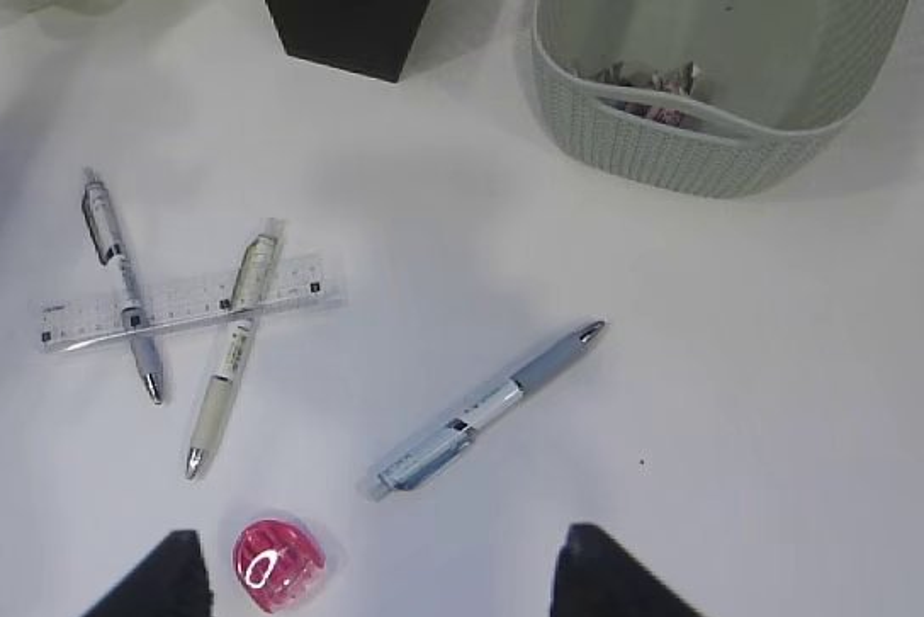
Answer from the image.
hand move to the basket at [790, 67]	9.0 inches to the right; 1.5 inches up; 14.5 inches forward
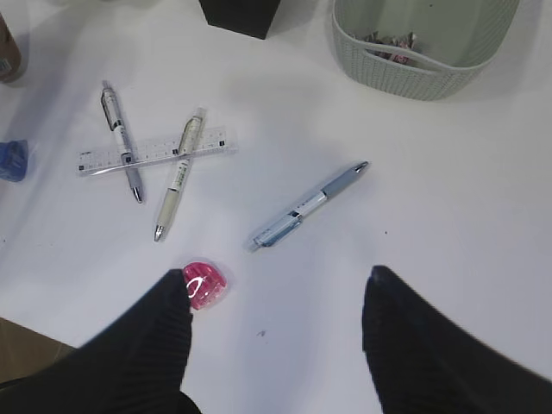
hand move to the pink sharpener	2.4 inches to the left; 6.8 inches down; 9.0 inches forward
